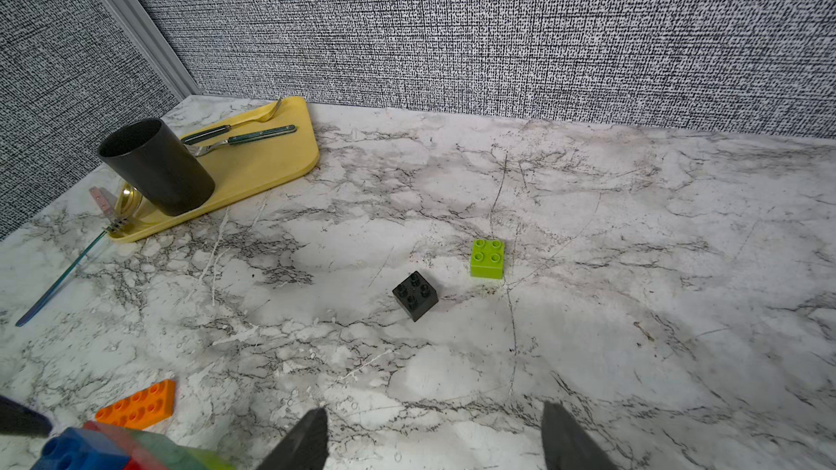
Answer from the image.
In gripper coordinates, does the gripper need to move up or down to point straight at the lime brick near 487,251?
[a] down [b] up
[a] down
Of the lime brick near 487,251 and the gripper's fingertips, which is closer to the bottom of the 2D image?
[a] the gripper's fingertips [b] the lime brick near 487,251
[a] the gripper's fingertips
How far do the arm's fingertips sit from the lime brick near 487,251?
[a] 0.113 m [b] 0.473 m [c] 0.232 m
[c] 0.232 m
